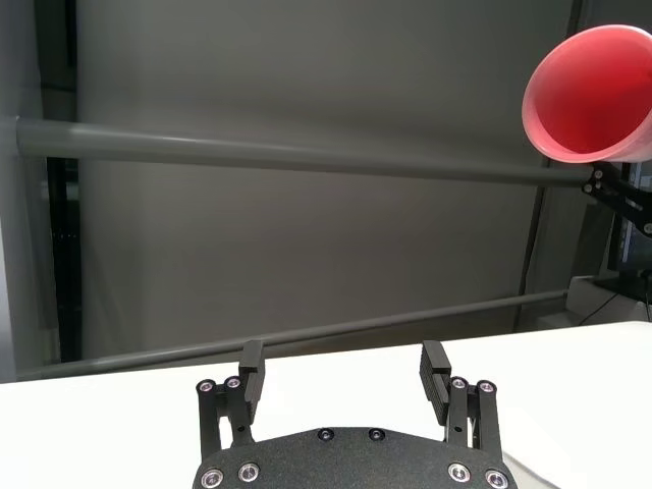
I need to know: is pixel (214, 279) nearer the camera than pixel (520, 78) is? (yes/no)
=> Yes
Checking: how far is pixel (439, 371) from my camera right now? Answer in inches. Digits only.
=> 5.9
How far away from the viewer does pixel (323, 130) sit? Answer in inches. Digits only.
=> 35.9
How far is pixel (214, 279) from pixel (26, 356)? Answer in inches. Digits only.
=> 16.5
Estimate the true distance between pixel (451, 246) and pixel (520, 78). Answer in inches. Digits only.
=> 20.4
